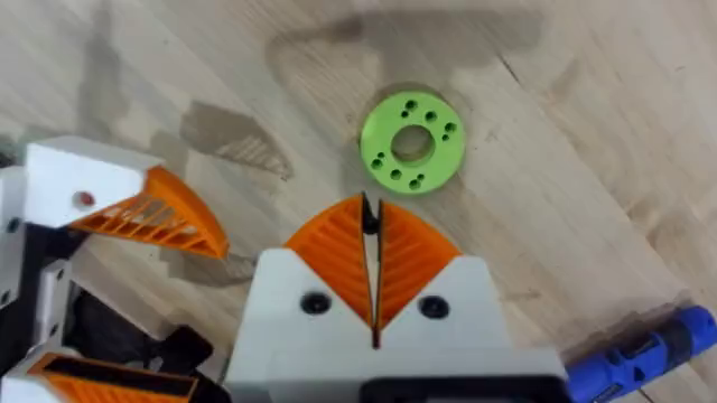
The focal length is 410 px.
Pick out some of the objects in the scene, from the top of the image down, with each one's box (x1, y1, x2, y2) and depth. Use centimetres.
- green round disc: [360, 92, 465, 195], 35.0 cm
- blue screwdriver: [567, 306, 717, 403], 41.0 cm

